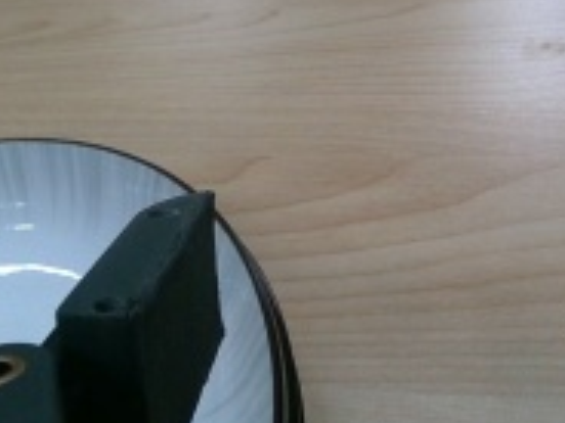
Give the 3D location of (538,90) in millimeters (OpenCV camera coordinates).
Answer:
(93, -44, 234)

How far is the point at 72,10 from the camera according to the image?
0.34m

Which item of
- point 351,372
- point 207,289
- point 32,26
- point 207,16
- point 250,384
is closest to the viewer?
point 207,289

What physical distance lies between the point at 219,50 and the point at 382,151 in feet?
0.33

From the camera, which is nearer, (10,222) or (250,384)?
(250,384)

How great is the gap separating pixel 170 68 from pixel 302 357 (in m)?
0.16

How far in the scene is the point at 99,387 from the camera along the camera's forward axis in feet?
0.24

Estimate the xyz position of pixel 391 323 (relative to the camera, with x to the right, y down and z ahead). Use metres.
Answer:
(0.030, 0.031, 0.183)

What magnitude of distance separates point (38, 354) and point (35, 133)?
222mm

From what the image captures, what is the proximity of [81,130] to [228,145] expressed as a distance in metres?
0.07

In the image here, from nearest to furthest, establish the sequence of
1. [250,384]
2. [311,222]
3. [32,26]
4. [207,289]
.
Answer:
1. [207,289]
2. [250,384]
3. [311,222]
4. [32,26]

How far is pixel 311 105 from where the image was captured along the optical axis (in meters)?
0.25

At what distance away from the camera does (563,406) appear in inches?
6.18

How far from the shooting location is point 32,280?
0.629ft

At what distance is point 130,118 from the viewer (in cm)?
27.1

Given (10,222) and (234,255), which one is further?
(10,222)

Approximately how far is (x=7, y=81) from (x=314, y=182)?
0.16 meters

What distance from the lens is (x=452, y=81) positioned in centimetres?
24.7

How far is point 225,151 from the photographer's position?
0.25 meters

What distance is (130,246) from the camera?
0.09 meters

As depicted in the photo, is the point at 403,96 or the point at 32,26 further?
the point at 32,26

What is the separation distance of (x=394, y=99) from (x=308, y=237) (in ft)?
0.23

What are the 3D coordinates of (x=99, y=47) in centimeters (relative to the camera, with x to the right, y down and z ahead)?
(-8.2, -7.5, 31.2)
